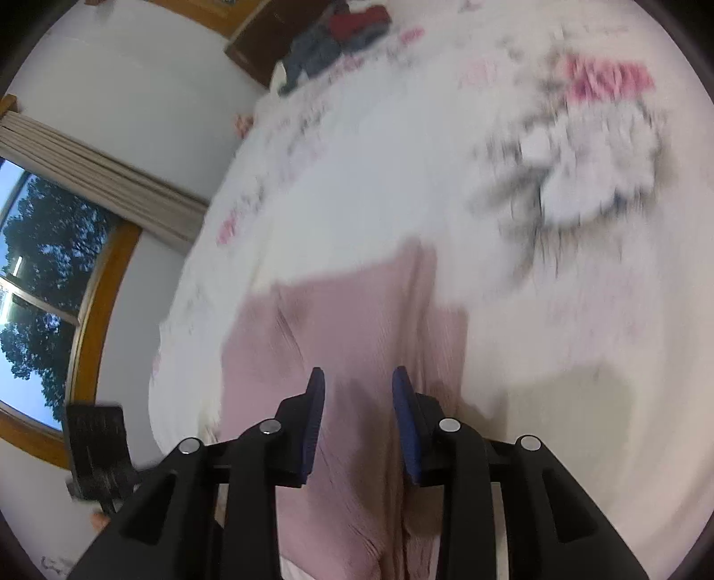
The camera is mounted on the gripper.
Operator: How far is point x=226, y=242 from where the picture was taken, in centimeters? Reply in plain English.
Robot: Looking through the camera, point x=226, y=242 is about 67.3 cm away.
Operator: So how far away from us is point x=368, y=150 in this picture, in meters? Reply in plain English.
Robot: The estimated depth of point x=368, y=150 from the camera is 0.385 m.
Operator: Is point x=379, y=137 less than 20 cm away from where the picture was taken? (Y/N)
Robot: N.
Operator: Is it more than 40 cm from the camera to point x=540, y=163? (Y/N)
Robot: N.
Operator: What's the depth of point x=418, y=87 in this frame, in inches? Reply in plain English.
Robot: The camera sees point x=418, y=87 at a depth of 14.1 in.
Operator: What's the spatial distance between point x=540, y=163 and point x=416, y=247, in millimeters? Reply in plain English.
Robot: In the real scene, point x=540, y=163 and point x=416, y=247 are separated by 135 mm, point to point.
